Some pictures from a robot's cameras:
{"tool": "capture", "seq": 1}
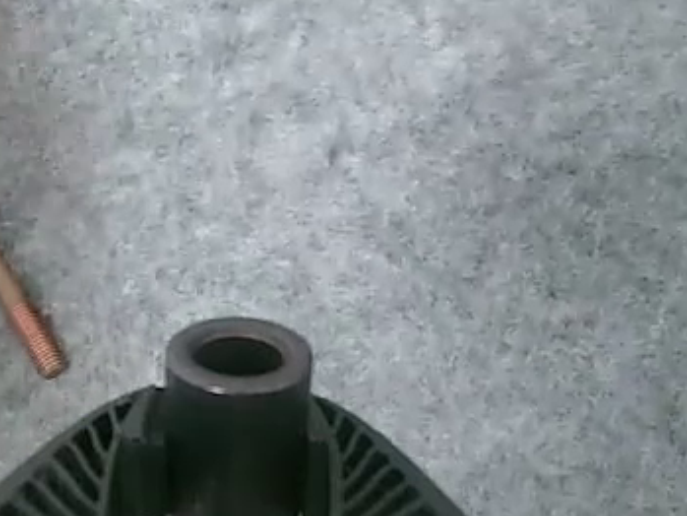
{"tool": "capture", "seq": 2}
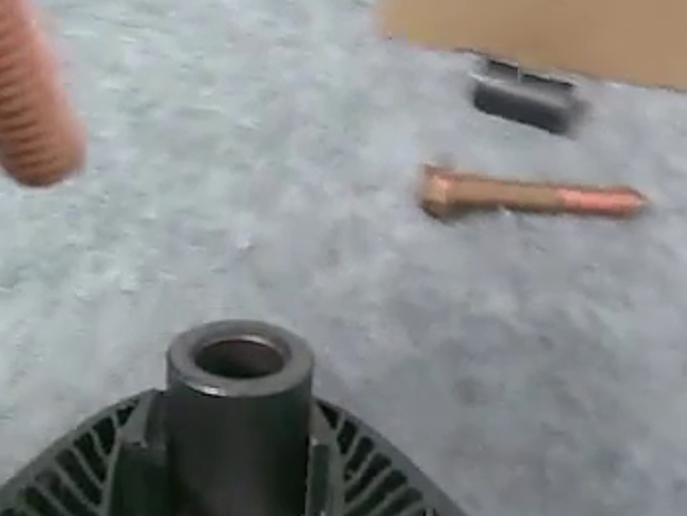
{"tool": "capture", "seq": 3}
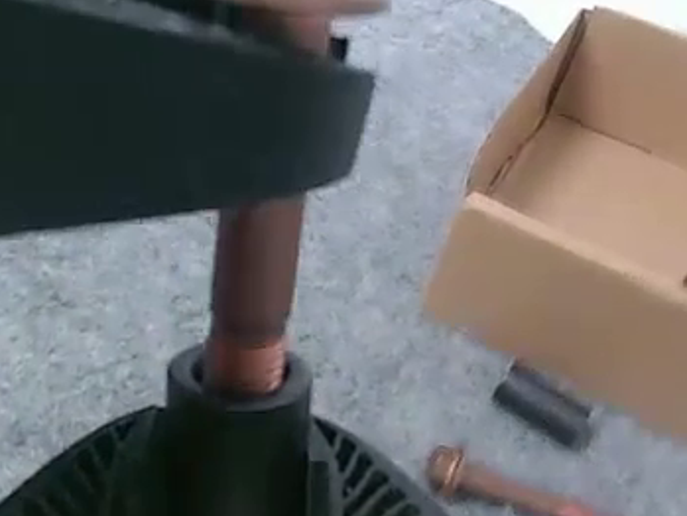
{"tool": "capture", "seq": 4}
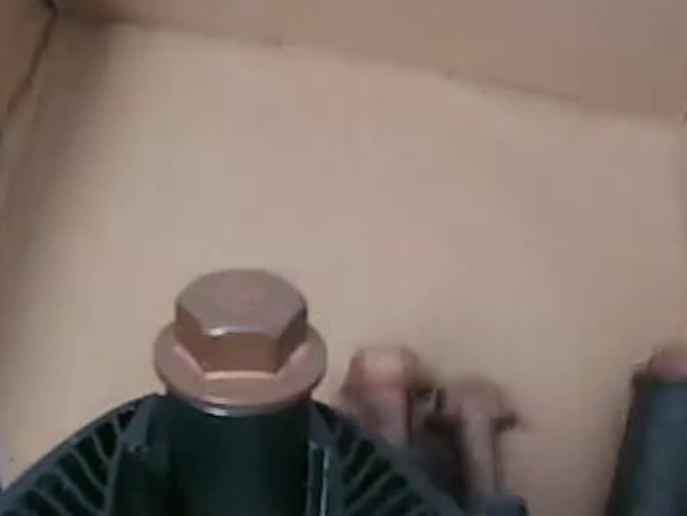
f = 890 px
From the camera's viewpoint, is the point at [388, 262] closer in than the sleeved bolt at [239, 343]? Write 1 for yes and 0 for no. 0
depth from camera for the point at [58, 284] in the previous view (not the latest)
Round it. Around 14 inches.
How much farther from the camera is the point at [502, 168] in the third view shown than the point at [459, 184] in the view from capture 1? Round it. 7 inches.
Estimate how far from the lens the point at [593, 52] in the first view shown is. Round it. Around 11 inches.
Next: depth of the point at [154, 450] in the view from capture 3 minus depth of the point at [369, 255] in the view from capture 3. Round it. Around -11 inches.
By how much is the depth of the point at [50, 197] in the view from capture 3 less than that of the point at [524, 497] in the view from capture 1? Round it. 7 inches.
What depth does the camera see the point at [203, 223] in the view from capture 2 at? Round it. Around 12 inches.
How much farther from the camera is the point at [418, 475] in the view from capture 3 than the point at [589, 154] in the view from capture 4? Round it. 3 inches.
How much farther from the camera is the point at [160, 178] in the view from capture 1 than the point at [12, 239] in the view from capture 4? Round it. 4 inches.
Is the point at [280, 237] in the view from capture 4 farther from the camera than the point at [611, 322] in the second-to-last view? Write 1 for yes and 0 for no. 0
